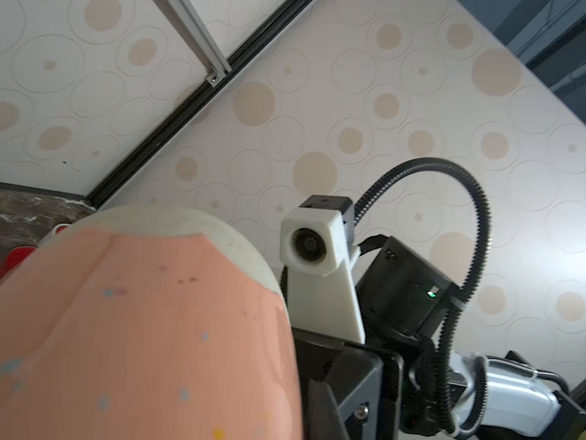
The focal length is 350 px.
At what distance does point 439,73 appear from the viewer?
30.93 inches

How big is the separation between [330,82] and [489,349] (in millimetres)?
658

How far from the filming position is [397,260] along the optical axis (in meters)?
0.27

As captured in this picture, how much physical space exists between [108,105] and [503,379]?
74.3cm

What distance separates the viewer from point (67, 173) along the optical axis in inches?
28.52

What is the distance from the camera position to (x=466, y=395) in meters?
0.32

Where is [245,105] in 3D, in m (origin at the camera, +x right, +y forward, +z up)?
(-0.117, 0.832, 0.262)

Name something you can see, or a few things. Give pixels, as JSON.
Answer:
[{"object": "pink wall", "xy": [98, 350]}]

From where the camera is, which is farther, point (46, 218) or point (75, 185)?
point (75, 185)

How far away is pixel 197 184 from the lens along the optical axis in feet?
2.75

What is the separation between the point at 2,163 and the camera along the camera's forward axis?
1.940ft

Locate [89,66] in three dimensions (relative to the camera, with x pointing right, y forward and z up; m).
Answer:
(-0.341, 0.565, 0.241)

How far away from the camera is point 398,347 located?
0.27m

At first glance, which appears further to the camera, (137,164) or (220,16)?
(137,164)

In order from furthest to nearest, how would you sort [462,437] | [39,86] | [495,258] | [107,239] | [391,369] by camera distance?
[495,258] > [39,86] > [462,437] > [391,369] > [107,239]

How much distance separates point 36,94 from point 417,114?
740mm

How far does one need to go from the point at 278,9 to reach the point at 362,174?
0.42 meters

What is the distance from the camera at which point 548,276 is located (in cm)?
75.2
